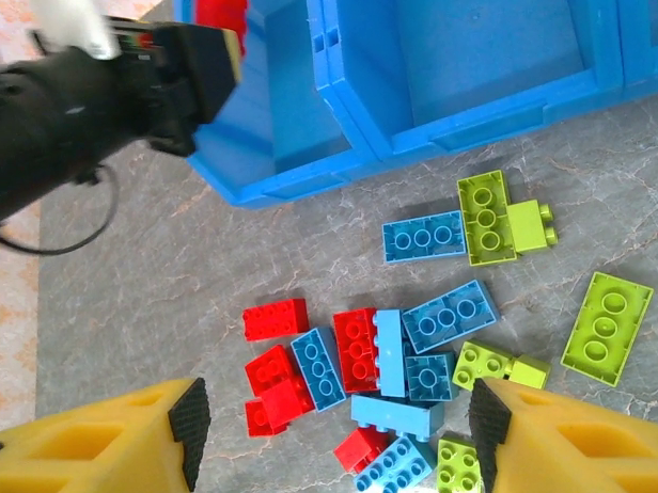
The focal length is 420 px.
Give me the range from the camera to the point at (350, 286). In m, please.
0.371 m from the camera.
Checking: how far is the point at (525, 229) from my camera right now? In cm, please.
26.7 cm, roughly.
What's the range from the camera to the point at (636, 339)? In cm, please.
Its depth is about 25.5 cm.
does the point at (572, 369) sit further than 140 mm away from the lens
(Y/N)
Y.
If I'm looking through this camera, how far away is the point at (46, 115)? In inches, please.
7.6 in or so.
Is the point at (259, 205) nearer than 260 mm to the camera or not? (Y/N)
N.
